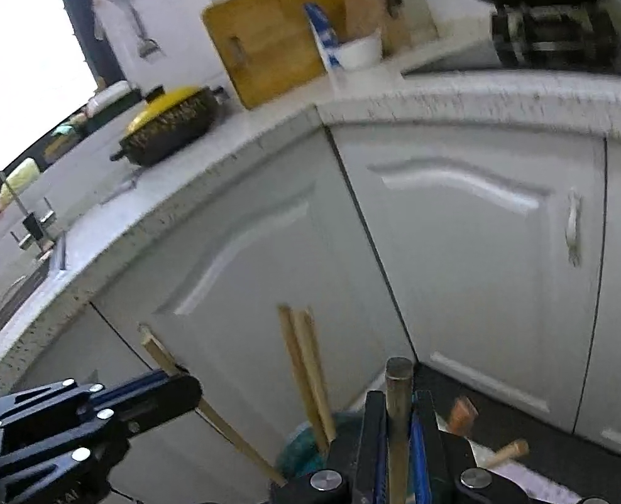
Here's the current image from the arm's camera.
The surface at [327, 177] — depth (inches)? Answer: Estimated at 27 inches.
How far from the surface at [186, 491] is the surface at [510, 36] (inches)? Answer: Roughly 41 inches.
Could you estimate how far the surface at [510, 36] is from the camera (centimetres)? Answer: 57 centimetres or so.
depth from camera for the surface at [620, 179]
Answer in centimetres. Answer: Close to 31 centimetres.
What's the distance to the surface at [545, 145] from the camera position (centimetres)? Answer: That's 36 centimetres.
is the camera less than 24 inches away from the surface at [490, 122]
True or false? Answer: True.
